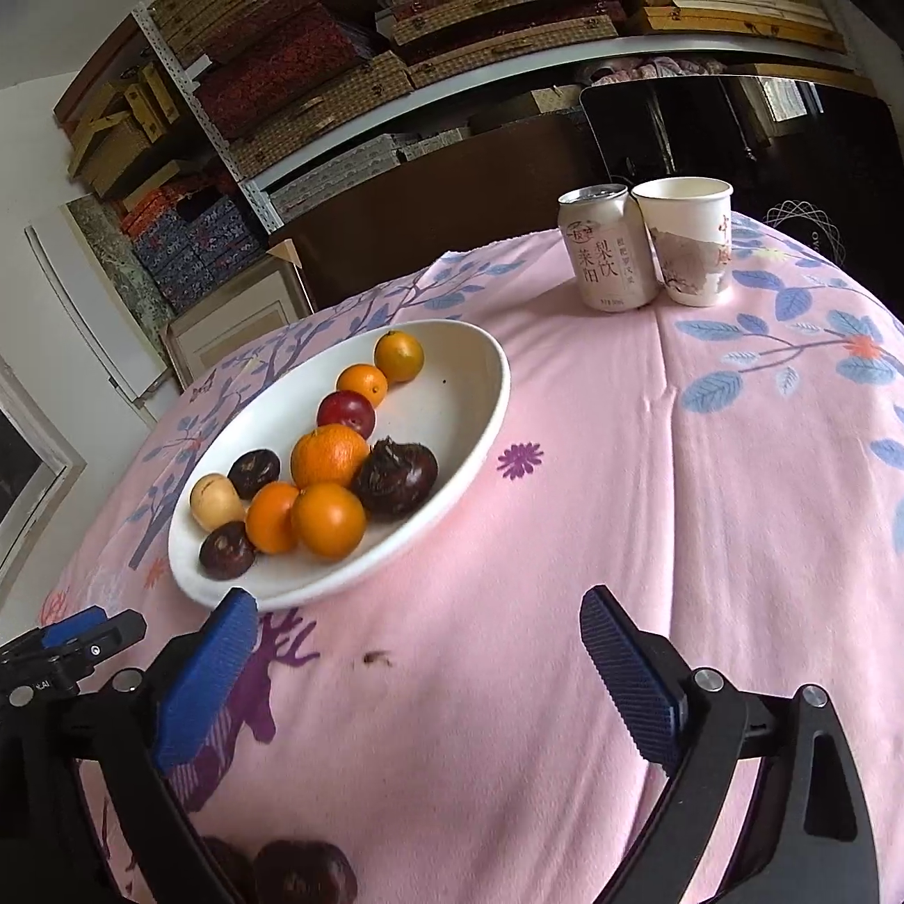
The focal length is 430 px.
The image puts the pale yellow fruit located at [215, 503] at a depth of twenty-six centimetres.
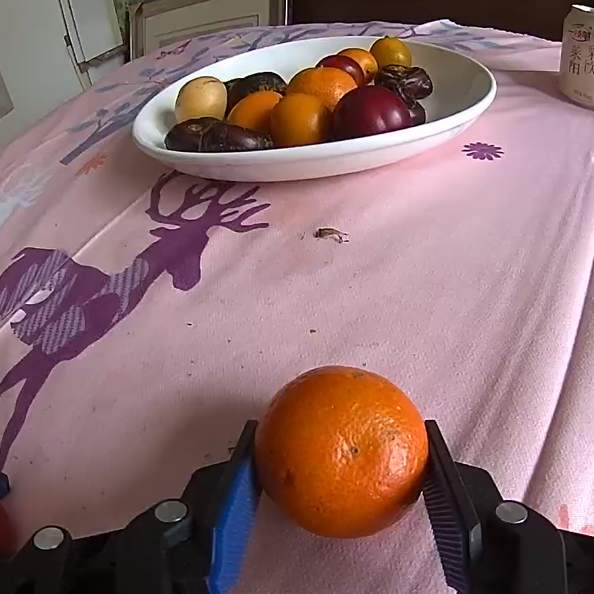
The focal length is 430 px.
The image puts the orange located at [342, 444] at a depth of nine centimetres.
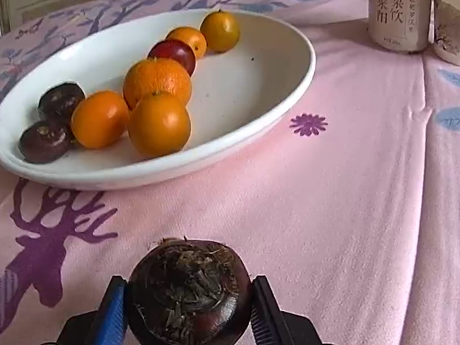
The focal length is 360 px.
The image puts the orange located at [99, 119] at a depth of twenty-two centimetres.
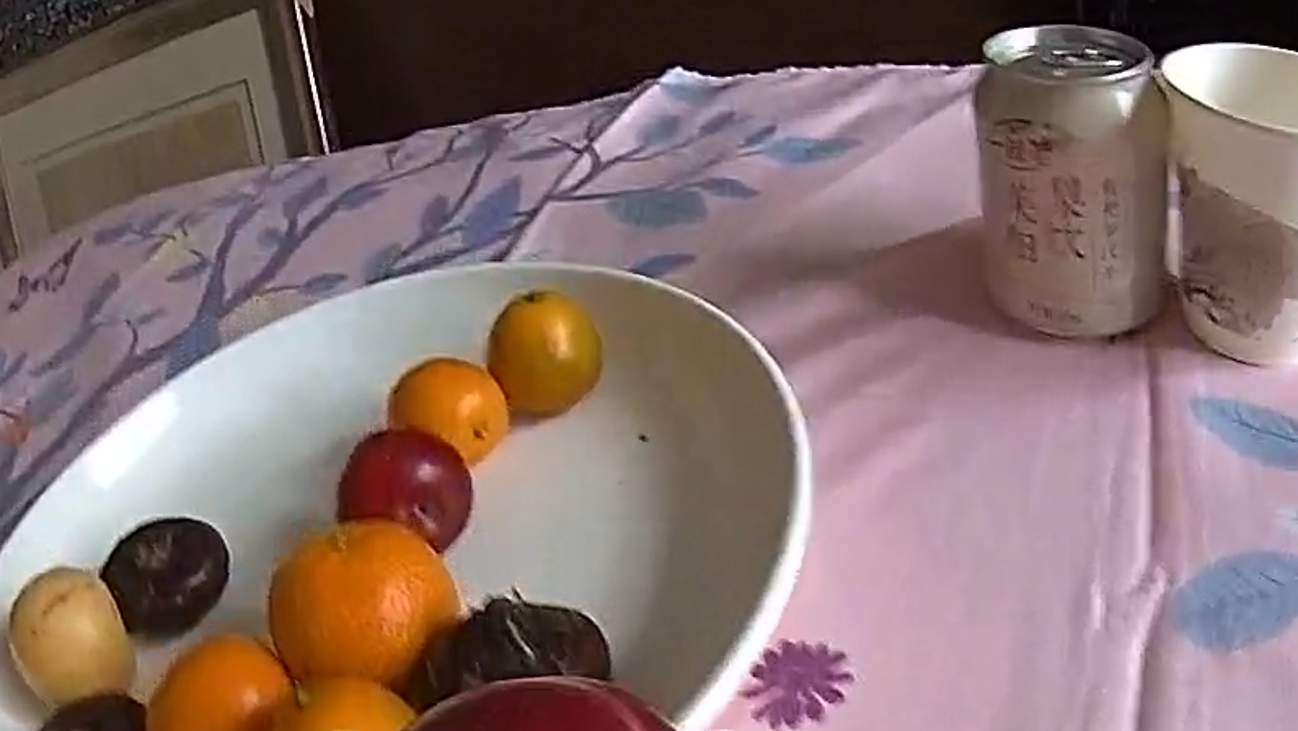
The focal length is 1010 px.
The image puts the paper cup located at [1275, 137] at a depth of twenty centimetres.
